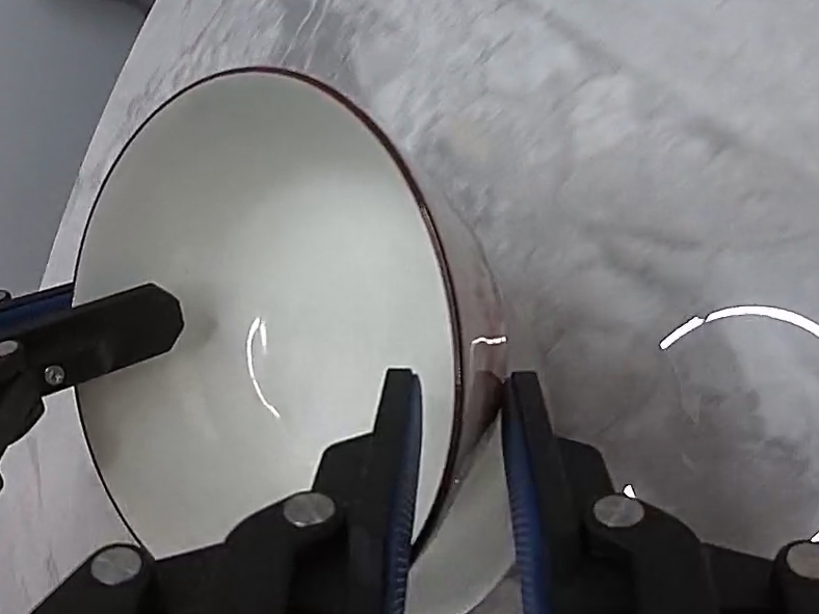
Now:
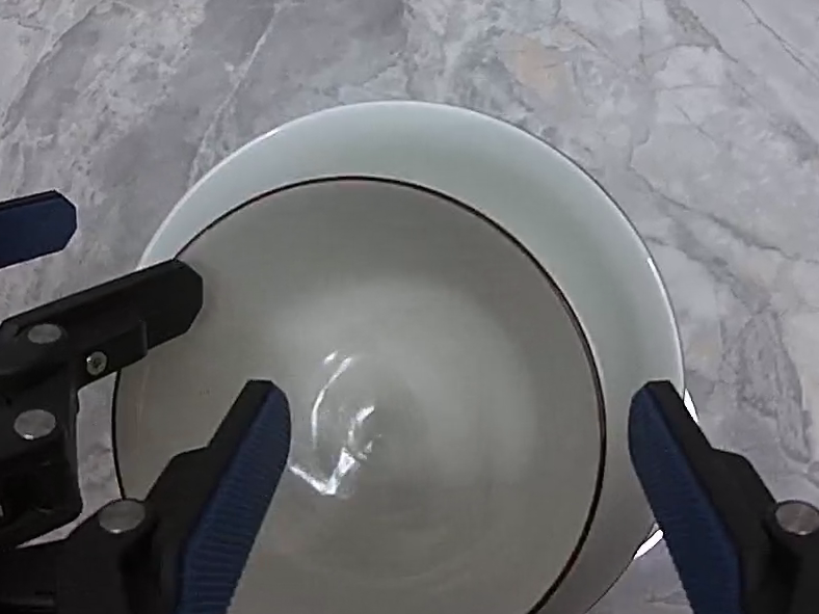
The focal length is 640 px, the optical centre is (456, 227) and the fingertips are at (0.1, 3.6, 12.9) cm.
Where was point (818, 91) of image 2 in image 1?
[726, 81]
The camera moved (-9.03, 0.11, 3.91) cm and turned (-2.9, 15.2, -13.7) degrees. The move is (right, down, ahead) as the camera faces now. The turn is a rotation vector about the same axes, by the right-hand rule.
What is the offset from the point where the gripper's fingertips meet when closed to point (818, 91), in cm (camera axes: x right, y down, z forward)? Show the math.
Same point in image 1: (726, 81)
Lens distortion: too large to triangulate
Estimated depth ≈ 23.0 cm
Right of the camera ≈ 15.0 cm
Down from the camera ≈ -5.6 cm
From the fingertips = (right, down, depth) - fingertips = (15.0, -5.6, 23.0) - (0.1, 3.6, 12.9) = (14.9, -9.2, 10.1) cm
Is that point where the fingertips would close? no
